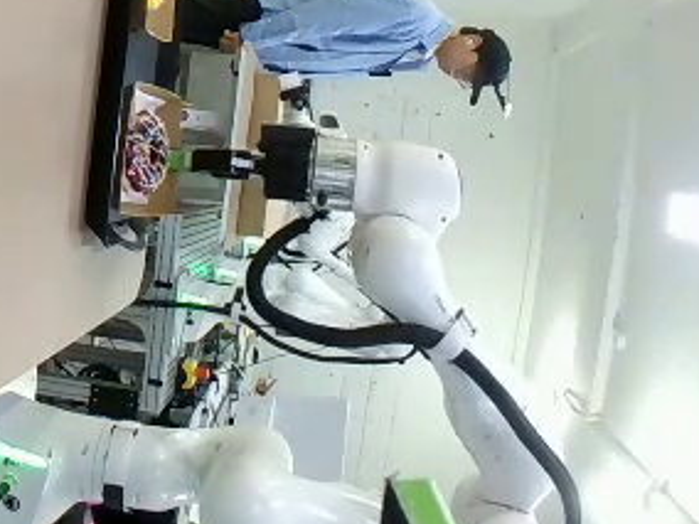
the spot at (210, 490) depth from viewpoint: 107.1 cm
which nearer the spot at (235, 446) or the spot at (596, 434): The spot at (235, 446)
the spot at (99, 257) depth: 101.9 cm
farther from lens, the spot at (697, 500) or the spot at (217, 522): The spot at (697, 500)
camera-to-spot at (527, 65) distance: 520.3 cm
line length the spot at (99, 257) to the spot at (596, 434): 383.3 cm
